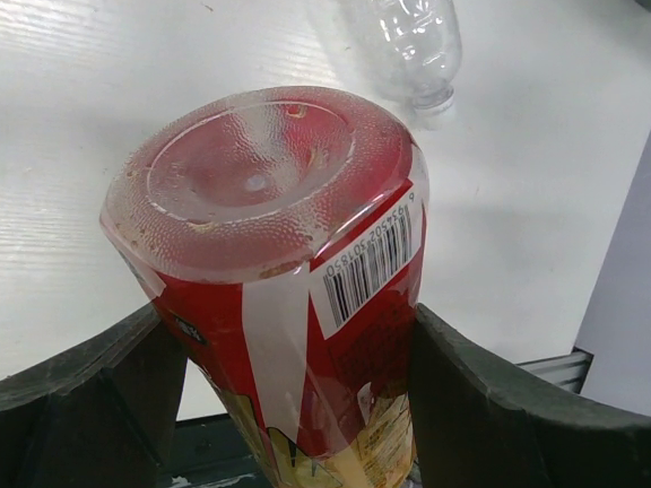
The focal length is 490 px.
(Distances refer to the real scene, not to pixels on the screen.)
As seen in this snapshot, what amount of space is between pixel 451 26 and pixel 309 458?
0.31m

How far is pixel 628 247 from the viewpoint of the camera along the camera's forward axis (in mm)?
695

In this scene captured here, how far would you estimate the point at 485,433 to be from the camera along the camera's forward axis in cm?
7.4

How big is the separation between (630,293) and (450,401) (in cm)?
72.8

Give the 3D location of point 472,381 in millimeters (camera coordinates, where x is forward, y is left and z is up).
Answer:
(84, -25, -23)

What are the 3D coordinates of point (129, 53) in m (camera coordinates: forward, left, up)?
(0.287, 0.116, 0.112)

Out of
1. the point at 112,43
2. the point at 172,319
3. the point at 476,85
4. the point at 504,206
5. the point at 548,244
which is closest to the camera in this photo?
the point at 172,319

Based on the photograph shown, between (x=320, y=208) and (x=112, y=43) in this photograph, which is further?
(x=112, y=43)

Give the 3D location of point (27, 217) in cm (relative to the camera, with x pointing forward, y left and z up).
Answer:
(28.3, 17.6, 1.6)

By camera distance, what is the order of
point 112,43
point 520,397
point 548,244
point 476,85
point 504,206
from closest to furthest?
point 520,397
point 112,43
point 476,85
point 504,206
point 548,244

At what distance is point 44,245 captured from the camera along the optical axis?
0.29 m

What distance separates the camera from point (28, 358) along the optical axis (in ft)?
1.01

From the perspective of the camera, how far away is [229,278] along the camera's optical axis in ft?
0.28

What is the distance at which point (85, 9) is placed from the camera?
0.27 m

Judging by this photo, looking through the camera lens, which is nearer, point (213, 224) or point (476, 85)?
point (213, 224)

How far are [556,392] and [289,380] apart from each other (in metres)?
0.05

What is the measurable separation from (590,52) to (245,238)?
55.9 centimetres

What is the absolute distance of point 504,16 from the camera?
0.44m

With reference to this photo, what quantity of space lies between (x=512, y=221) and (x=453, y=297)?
106mm

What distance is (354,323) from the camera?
10.3cm

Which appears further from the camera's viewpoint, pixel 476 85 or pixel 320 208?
pixel 476 85

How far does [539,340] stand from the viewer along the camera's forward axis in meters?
0.66

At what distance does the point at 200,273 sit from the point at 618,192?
2.269 ft
